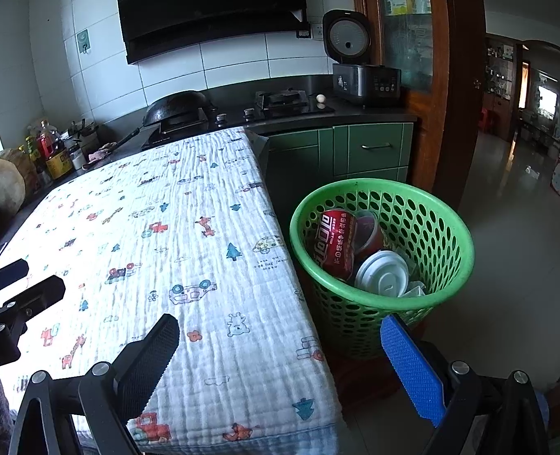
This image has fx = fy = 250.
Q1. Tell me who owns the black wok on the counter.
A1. Can't tell from the photo.

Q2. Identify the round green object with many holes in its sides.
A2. It is a plastic basket.

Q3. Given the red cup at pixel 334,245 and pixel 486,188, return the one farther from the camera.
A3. pixel 486,188

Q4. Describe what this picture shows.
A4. A two-fingered gripper is in a kitchen with a cloth-covered table, a green basket holding a few items, and a counter with a wok and a cooker behind them.

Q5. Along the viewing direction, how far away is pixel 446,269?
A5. 329 mm

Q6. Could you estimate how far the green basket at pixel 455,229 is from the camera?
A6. 318 mm

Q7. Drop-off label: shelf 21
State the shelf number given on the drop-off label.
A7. Shelf 21

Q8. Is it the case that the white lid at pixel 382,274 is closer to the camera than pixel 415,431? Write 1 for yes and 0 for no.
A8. 1

